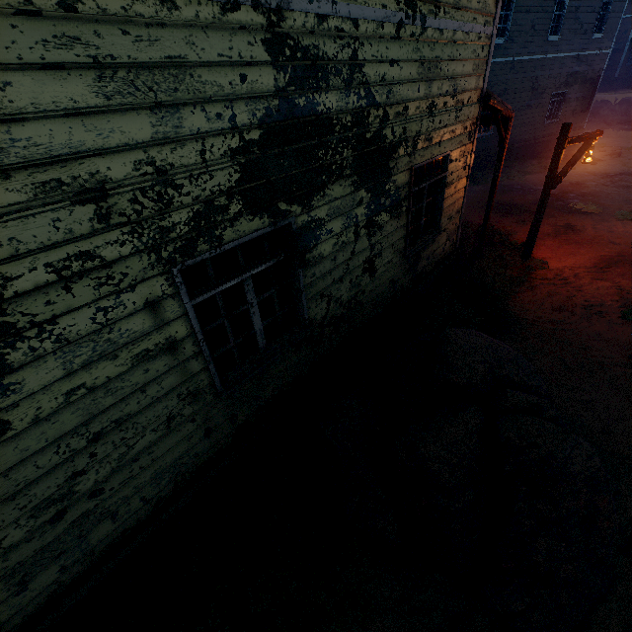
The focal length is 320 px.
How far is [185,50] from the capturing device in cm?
213

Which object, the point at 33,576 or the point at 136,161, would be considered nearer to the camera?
the point at 136,161

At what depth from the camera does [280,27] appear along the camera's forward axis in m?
2.58

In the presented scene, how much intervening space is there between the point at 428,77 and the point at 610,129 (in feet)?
97.2

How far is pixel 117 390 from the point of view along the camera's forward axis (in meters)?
2.55

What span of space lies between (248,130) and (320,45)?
1.15 metres

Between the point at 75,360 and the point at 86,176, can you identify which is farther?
the point at 75,360

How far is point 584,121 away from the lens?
2069 cm

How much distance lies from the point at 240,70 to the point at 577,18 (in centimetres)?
2407

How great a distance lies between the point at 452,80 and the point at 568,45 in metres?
19.8

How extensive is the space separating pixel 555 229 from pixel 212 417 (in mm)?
12338

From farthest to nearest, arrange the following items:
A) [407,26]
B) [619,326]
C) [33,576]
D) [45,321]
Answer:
[619,326] → [407,26] → [33,576] → [45,321]

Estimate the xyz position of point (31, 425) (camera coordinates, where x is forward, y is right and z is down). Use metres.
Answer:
(2.17, -1.96, 0.75)

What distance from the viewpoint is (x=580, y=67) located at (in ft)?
59.7

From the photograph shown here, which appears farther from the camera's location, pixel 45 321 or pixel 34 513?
pixel 34 513

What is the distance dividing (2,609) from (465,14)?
27.6 feet

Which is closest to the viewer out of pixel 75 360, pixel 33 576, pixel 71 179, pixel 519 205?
pixel 71 179

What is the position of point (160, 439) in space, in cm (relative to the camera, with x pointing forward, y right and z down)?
(304, -149, 119)

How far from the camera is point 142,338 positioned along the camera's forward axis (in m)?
2.58

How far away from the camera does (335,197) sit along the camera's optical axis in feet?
12.4

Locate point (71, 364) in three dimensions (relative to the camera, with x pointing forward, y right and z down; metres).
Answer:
(2.24, -1.73, 0.35)

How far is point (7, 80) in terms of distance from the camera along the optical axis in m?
1.60

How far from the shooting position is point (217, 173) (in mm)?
2578
